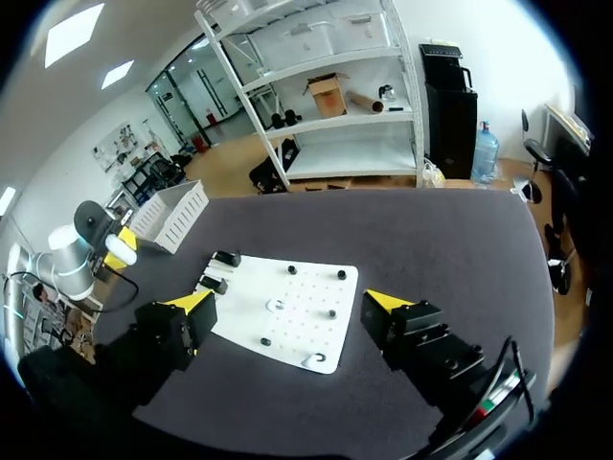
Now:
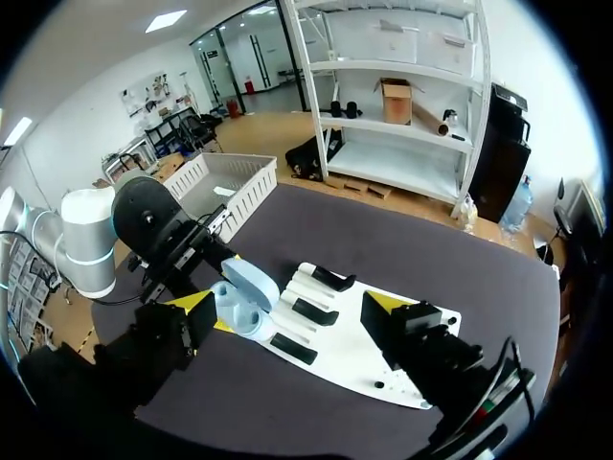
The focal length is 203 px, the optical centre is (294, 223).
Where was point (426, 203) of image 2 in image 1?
[389, 182]
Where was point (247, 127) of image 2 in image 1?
[214, 159]
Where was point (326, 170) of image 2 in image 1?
[286, 179]
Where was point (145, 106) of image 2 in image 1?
[117, 160]
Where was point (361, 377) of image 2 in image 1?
[253, 335]
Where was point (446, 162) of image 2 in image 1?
[401, 137]
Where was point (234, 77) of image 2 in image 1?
[192, 113]
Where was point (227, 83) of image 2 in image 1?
[187, 121]
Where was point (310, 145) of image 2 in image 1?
[268, 160]
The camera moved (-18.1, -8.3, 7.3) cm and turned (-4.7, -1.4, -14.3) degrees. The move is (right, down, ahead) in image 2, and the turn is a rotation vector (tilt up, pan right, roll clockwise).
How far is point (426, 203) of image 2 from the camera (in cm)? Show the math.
Same point in image 1: (389, 182)
Lens distortion: too large to triangulate
Depth ≈ 133.6 cm
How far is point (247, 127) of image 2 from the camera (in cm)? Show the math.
Same point in image 1: (214, 159)
Lens distortion: too large to triangulate
Depth ≈ 331.6 cm
